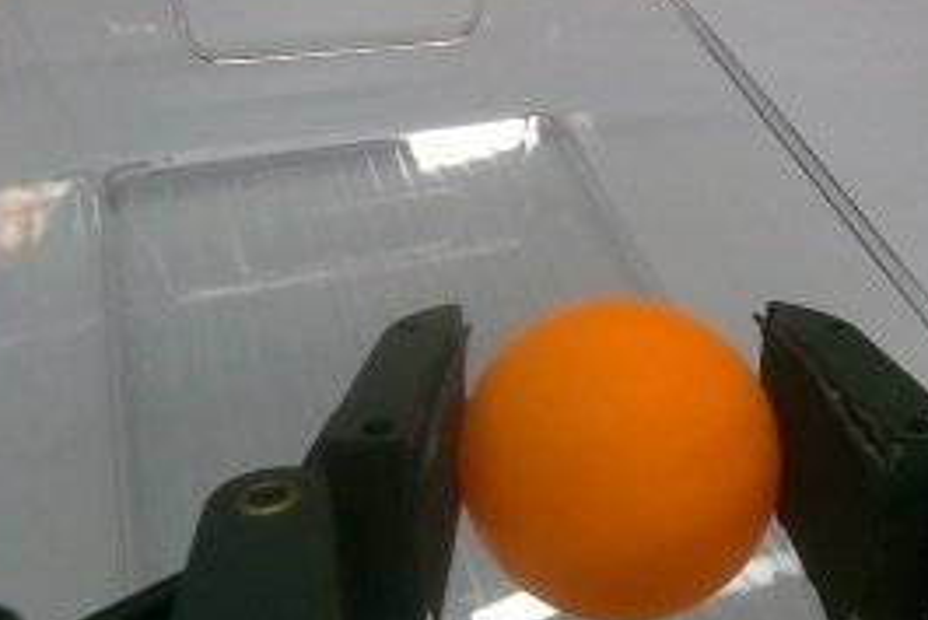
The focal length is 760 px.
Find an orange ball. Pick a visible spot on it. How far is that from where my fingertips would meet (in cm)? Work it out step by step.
Where the fingertips would meet: at (604, 369), depth: about 11.4 cm
Orange ball: at (618, 460), depth: about 7.9 cm
Forward = object depth - fingertip depth = 7.9 - 11.4 = -3.5 cm
Right of the fingertips: about -0.1 cm
Down from the fingertips: about 0.7 cm
Total distance = sqrt(forward^2 + right^2 + down^2) = sqrt((-3.5)^2 + (-0.1)^2 + 0.7^2) = 3.6 cm
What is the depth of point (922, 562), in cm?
7.2
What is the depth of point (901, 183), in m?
0.29
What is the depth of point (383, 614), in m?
0.07
